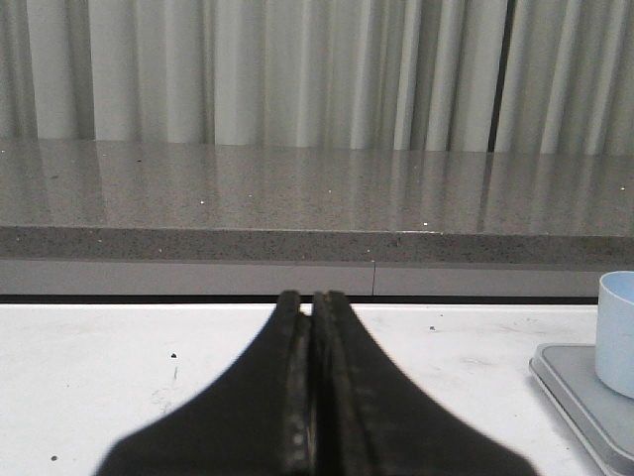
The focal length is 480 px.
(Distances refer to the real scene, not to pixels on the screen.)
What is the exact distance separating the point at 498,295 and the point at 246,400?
60.7 centimetres

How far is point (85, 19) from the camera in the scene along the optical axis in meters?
1.070

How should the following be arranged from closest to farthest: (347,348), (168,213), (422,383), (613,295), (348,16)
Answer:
(347,348) < (613,295) < (422,383) < (168,213) < (348,16)

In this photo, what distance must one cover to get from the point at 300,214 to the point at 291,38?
0.612 m

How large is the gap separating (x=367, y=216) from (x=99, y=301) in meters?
0.345

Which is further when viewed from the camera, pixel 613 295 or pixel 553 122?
pixel 553 122

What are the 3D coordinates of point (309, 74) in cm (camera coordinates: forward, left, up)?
(111.1, 1.9, 32.2)

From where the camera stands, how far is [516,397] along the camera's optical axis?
1.449ft

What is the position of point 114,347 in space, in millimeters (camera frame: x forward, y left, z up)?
(494, 205, -133)

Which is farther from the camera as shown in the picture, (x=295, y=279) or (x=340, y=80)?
(x=340, y=80)

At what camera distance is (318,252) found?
0.580 metres

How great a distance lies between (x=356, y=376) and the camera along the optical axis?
8.0 centimetres

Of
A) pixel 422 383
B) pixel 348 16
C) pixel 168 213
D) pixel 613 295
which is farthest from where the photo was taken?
pixel 348 16

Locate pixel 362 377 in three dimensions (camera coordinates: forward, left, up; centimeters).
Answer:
(8.0, -0.7, -2.7)

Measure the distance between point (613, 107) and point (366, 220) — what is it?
37.17 inches

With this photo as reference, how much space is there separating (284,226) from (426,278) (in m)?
0.189

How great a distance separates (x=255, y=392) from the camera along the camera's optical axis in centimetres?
7.4

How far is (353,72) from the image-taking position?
3.679 ft

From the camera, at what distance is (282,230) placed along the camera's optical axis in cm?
57.1

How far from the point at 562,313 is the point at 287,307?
1.909 ft

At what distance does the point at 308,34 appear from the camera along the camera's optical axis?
108.0cm

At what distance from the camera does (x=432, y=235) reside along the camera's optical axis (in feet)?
1.902

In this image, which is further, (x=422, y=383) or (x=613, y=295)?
(x=422, y=383)
